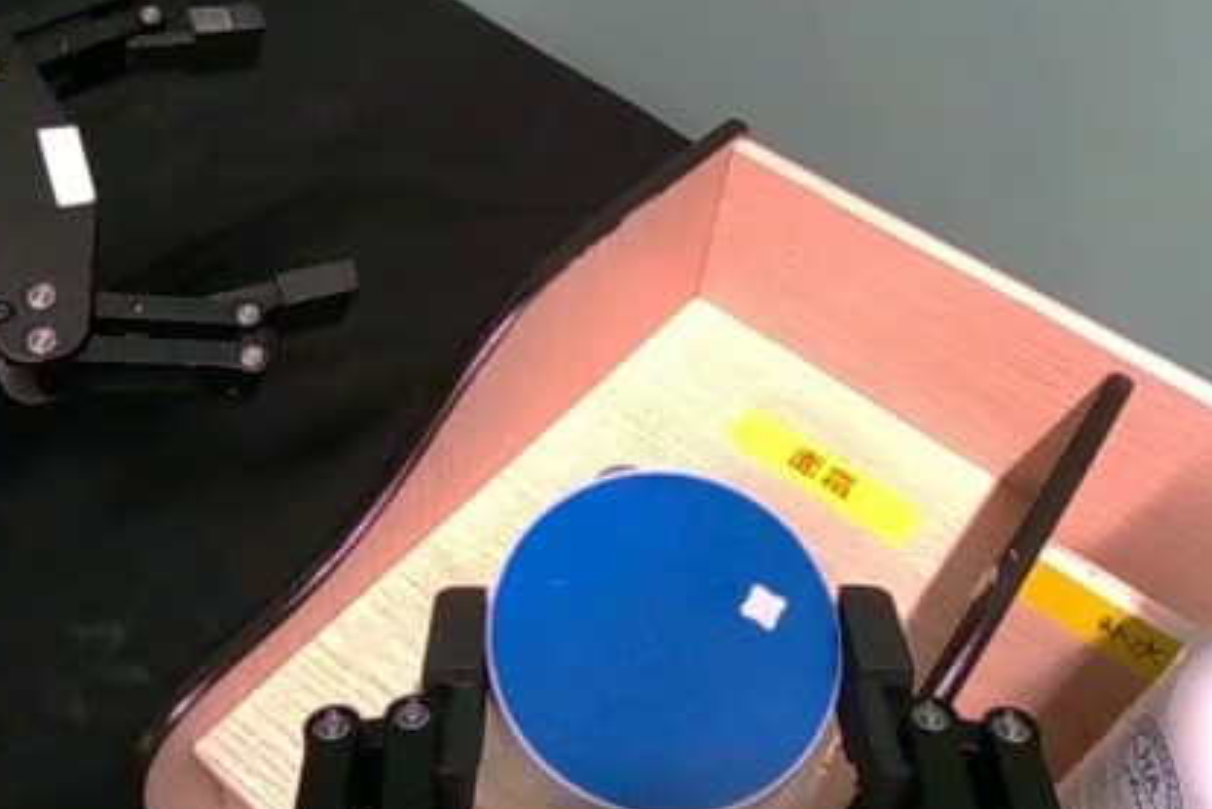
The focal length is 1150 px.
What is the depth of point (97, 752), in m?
0.292
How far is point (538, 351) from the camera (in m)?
0.256
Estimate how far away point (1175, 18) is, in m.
0.365
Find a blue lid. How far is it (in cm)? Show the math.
Location: (664, 655)
Endpoints: (489, 645), (836, 645)
Size in the image = 836 - 489 = 347 px
Physical size ≈ 4.6 cm
Depth = focal length · physical size / size in the image = 1150 · 4.6 / 347 = 15.2 cm
